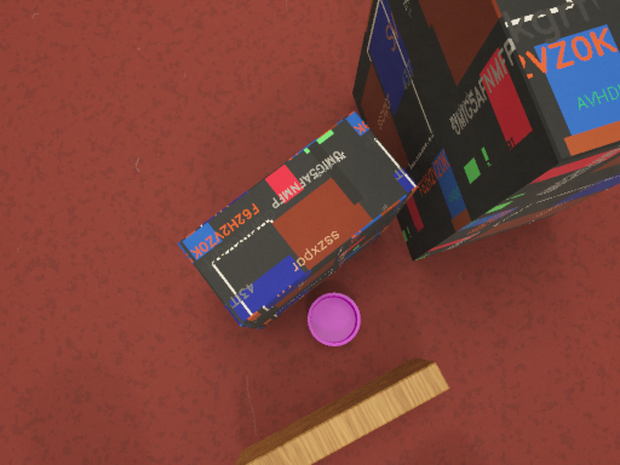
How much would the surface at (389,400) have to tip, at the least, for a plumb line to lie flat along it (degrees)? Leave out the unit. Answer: 90
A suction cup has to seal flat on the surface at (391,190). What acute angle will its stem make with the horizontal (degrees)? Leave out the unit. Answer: 90
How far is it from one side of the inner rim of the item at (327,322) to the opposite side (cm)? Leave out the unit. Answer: 2.9
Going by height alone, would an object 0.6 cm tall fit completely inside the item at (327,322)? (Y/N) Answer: Y.
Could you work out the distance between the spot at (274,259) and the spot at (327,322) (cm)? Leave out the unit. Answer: 13.1
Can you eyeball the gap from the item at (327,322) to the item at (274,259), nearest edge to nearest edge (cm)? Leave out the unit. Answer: 0.7
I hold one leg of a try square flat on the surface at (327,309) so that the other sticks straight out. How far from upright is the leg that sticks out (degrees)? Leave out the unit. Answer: 0
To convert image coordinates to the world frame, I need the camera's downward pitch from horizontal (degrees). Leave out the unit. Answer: 80
